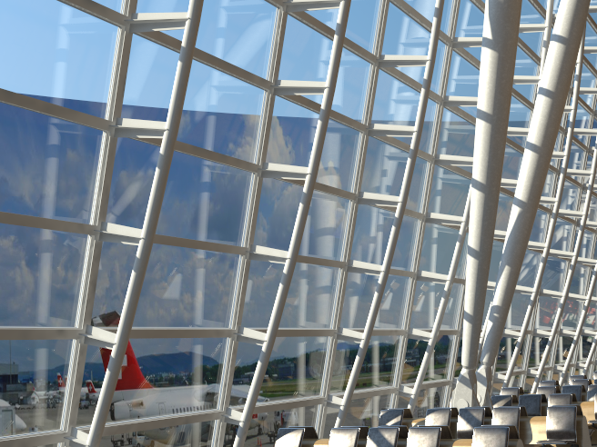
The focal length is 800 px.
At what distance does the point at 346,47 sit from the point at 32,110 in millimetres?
5927

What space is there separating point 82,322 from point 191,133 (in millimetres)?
2662

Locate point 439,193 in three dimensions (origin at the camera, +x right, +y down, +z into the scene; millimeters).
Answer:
(2772, -575, 15922)

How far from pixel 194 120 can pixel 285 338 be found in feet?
12.5

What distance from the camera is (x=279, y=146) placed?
11259mm

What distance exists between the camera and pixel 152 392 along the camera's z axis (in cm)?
958

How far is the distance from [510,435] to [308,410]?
4.22 meters

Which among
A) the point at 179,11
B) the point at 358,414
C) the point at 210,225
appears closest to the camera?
the point at 179,11

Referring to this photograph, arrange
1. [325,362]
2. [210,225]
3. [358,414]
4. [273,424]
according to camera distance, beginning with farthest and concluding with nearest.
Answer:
[358,414], [325,362], [273,424], [210,225]

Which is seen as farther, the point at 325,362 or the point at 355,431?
the point at 325,362

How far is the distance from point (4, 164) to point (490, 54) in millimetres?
8333

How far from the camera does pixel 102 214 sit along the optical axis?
854 cm

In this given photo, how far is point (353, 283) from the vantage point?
13439 mm

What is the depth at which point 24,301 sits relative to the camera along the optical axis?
25.9 ft

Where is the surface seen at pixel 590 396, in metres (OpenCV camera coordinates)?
(6.17, 3.67, 16.85)

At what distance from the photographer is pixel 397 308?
14943 mm

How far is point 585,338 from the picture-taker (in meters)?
27.5

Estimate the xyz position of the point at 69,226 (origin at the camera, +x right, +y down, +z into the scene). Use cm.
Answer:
(-234, 4, 819)

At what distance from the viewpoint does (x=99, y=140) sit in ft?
28.0

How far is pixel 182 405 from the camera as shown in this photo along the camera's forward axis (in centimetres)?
1008

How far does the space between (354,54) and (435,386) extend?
7545 millimetres

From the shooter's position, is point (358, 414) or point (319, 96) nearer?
point (319, 96)

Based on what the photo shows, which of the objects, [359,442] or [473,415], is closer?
[359,442]
